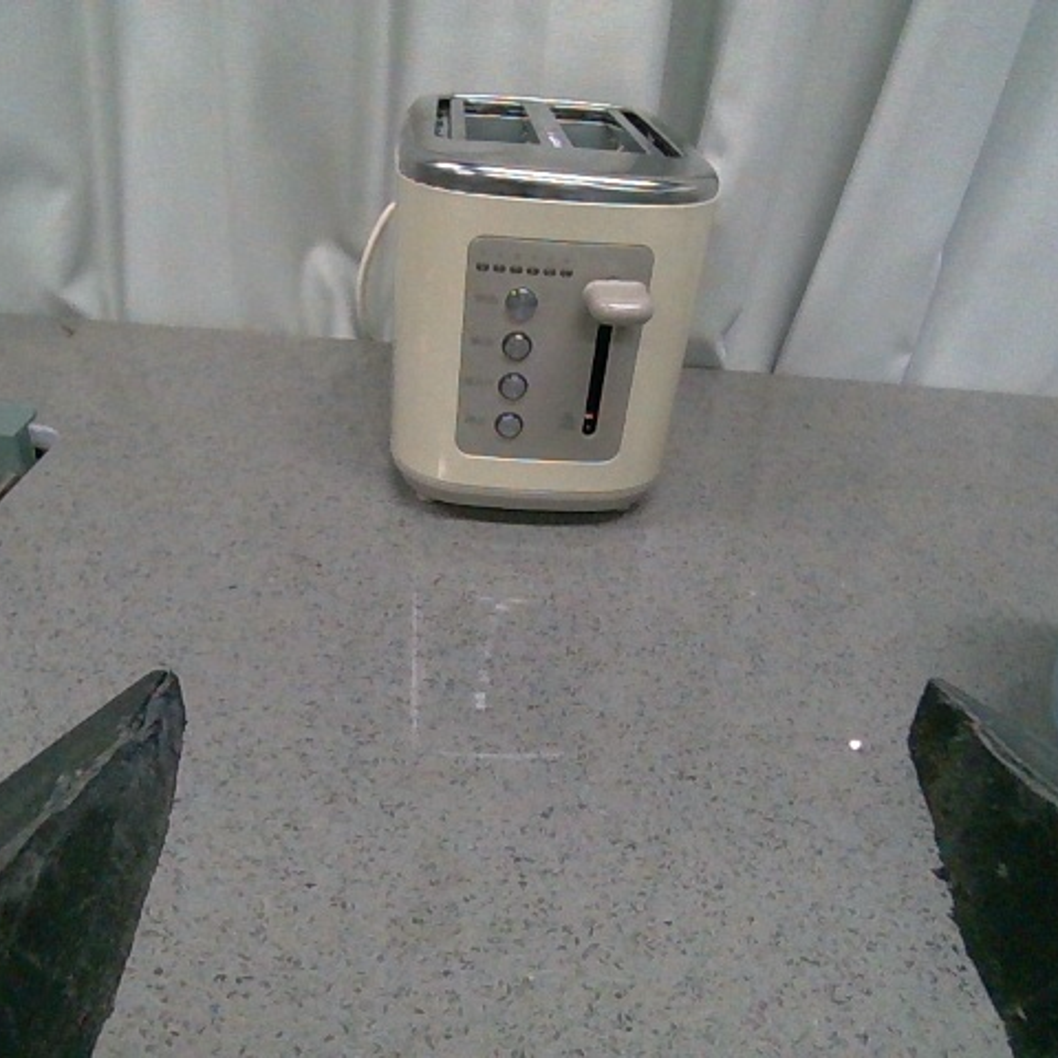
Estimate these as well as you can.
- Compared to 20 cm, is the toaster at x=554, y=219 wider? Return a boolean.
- false
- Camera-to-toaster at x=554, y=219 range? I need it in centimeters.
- That's 39 cm.
